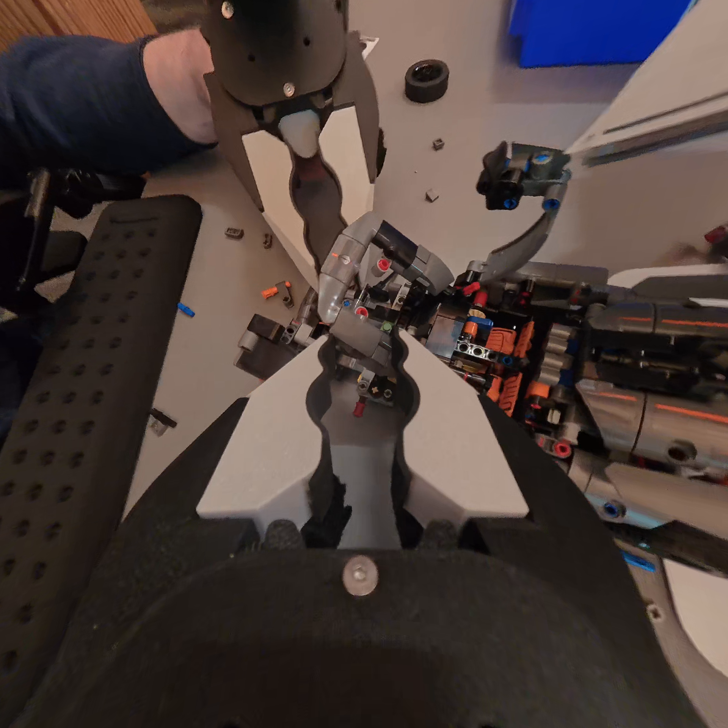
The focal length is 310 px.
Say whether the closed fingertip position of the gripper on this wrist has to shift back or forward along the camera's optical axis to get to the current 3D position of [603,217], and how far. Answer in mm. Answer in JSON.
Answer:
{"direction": "forward", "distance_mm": 82}

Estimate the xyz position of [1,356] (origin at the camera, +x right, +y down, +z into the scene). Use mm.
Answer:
(-291, -6, 245)

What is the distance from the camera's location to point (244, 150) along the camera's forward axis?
0.595ft

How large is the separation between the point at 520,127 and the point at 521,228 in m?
0.114

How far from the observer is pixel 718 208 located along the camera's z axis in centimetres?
22.2

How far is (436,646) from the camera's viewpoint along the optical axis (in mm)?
42

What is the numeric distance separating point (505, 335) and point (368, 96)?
0.157 metres

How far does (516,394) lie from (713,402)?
0.210 feet

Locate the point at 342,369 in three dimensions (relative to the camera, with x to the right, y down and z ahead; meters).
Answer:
(-0.016, 0.004, 0.223)

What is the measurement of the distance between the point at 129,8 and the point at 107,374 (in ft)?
1.999

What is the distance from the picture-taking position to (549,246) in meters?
0.233

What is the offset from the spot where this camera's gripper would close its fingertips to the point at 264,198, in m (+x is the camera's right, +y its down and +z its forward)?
(-0.063, -0.088, 0.038)

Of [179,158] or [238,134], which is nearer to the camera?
[238,134]

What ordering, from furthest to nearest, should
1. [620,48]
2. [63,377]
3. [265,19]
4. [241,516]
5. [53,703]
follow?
[620,48]
[63,377]
[265,19]
[241,516]
[53,703]

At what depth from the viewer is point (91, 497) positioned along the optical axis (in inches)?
7.87

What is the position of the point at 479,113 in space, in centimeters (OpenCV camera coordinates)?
(11.0, -23.8, 29.0)

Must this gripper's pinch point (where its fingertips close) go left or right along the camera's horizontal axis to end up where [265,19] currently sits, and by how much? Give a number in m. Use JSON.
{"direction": "left", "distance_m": 0.051}

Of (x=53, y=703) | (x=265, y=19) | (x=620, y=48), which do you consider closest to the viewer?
(x=53, y=703)

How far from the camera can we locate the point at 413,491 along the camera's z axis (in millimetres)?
71

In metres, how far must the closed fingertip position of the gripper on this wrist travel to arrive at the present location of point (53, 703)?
0.134

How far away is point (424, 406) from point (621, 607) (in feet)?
0.178

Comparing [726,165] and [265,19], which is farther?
[726,165]

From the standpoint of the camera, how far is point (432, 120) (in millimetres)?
297

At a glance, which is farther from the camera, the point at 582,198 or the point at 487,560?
the point at 582,198

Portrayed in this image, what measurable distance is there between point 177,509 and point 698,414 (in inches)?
6.35

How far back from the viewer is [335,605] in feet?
0.151

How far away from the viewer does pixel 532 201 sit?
249 mm
